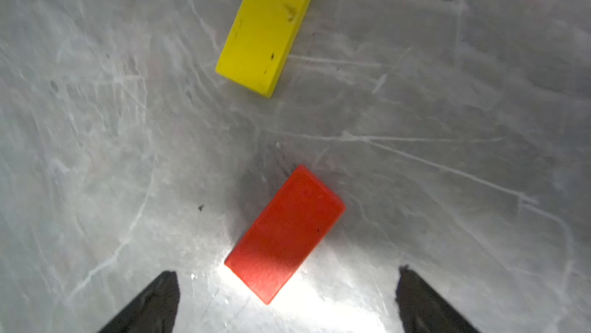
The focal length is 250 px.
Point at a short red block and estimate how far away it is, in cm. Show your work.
Pixel: (285, 234)
Endpoints: (244, 283), (325, 184)
Apparent size = √((325 − 244)² + (283 − 184)²) = 128 px
Actual size ≈ 5.9 cm
Distance from the camera = focal length × actual size ÷ apparent size = 250 × 5.9 ÷ 128 = 11.5 cm
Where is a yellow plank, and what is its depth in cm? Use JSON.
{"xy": [277, 3], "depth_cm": 12.3}
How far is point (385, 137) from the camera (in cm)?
13.1
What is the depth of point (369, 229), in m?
0.132
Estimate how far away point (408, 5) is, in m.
0.131
